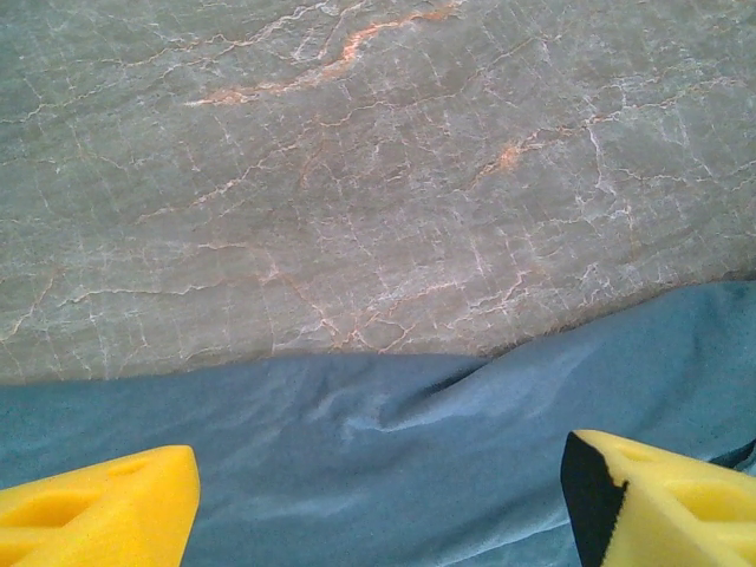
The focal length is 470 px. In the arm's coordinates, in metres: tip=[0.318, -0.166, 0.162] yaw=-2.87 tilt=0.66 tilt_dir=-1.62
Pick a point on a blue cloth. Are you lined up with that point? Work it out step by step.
Blue cloth: pixel (356, 460)
Going straight down, the gripper lands at: (313, 401)
Offset right in the image ≈ 0.023 m
Offset up in the image ≈ -0.030 m
Image right, in the arm's axes = (cos(yaw), sin(yaw)) = (cos(-2.87), sin(-2.87)) = (-0.963, -0.268)
Image up, in the arm's axes = (-sin(yaw), cos(yaw)) = (0.268, -0.963)
Move = offset right × image right + offset up × image up = 0.023 × (-0.963, -0.268) + (-0.030) × (0.268, -0.963) = (-0.030, 0.023) m
Goal = tip + move = (0.318, -0.166) + (-0.030, 0.023) = (0.288, -0.143) m
Distance to move = √((-0.030)² + 0.023²) = 0.038 m
Lined up (within 0.02 m)? 0.038 ≥ 0.02, so no
